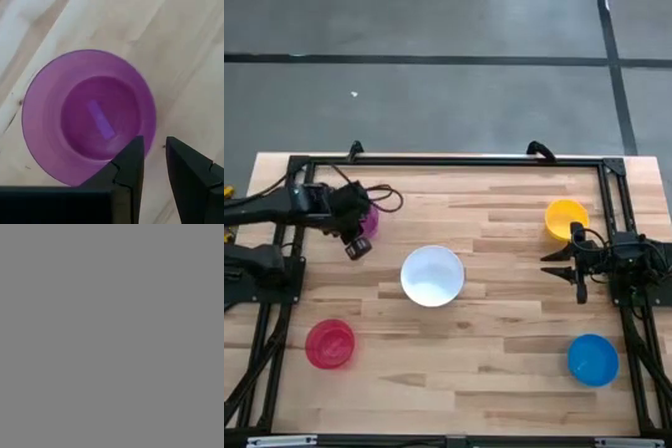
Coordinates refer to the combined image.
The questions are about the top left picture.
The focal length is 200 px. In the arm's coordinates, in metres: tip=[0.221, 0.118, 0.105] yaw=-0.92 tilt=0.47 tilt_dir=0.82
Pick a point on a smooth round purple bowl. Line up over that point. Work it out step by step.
Smooth round purple bowl: at (89, 116)
Going straight down, the gripper lands at: (155, 143)
Error right in the image ≈ -0.073 m
Error up in the image ≈ 0.030 m
Image right, in the arm's axes = (cos(yaw), sin(yaw)) = (cos(-0.92), sin(-0.92)) = (0.606, -0.796)
Image up, in the arm's axes = (-sin(yaw), cos(yaw)) = (0.796, 0.606)
Move = error right × image right + error up × image up = -0.073 × (0.606, -0.796) + 0.030 × (0.796, 0.606) = (-0.020, 0.076) m
New position = tip + move = (0.221, 0.118) + (-0.020, 0.076) = (0.201, 0.194) m
Length of the move = √((-0.020)² + 0.076²) = 0.079 m
Lined up before the move (within 0.02 m)? 0.079 ≥ 0.02, so no
